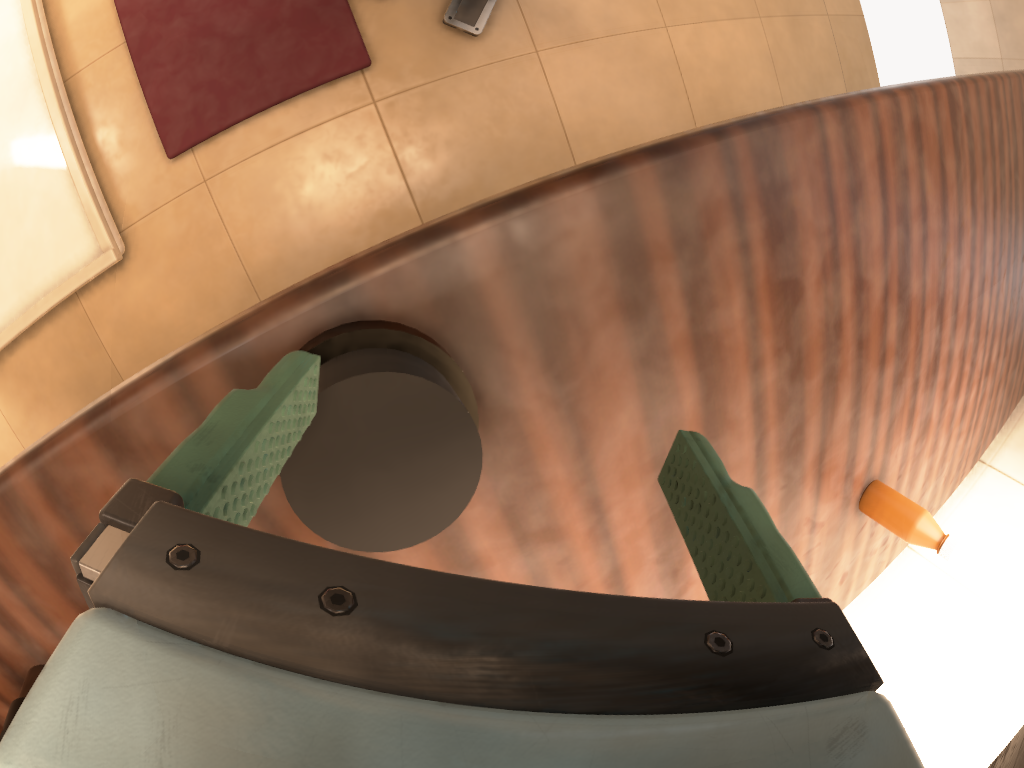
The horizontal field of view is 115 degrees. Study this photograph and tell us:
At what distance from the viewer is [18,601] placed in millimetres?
214

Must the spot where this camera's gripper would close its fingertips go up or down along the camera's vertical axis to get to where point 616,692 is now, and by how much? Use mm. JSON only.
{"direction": "down", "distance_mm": 24}

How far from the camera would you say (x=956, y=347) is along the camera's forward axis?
1.630ft

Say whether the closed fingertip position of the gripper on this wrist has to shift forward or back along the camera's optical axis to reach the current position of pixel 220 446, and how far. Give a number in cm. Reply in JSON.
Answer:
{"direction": "back", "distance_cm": 6.1}

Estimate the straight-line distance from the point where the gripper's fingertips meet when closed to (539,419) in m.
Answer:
0.152

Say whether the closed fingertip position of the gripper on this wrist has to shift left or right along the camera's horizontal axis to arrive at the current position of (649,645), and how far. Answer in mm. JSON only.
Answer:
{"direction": "right", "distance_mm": 22}

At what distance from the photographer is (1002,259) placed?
500 millimetres

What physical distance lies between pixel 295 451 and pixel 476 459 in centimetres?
8.2

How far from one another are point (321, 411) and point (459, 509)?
8.2 cm

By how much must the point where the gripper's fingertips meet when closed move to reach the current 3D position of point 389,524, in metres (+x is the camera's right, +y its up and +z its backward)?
(-0.054, -0.054, -0.077)

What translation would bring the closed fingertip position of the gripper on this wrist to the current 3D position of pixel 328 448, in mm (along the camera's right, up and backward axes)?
(-74, -16, -54)

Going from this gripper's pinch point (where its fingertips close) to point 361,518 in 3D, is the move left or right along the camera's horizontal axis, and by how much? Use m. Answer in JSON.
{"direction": "left", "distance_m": 0.065}

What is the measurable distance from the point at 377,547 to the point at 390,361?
9.0 centimetres

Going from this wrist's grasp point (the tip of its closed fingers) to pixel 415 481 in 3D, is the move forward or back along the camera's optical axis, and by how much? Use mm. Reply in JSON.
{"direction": "forward", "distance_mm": 73}

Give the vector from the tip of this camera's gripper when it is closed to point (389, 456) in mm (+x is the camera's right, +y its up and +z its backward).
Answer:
(-50, -20, -65)

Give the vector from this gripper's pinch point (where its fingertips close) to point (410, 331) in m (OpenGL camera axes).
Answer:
(-0.046, 0.037, -0.093)

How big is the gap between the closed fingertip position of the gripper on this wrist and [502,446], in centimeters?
15.0

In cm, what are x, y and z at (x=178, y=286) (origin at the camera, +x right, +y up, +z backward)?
(-72.9, 21.3, -93.9)

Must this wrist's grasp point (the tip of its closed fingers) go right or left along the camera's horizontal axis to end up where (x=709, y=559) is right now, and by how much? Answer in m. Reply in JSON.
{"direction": "right", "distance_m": 0.054}

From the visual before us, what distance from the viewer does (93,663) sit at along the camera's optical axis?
34 millimetres
